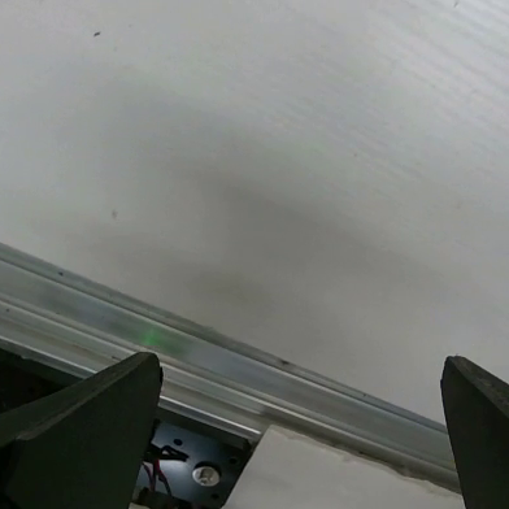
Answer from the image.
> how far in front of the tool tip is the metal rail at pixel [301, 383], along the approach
Around 0.090 m to go.
